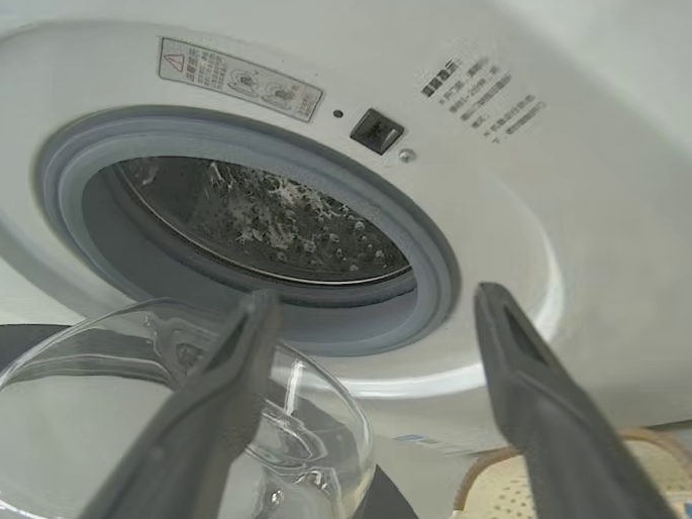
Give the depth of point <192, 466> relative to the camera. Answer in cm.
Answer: About 7.5 centimetres
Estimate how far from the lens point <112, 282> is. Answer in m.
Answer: About 0.470 metres
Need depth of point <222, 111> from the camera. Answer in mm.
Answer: About 266 millimetres
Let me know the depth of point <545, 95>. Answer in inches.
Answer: About 7.9 inches
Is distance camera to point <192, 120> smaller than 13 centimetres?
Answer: No
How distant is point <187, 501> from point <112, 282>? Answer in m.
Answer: About 0.442 metres
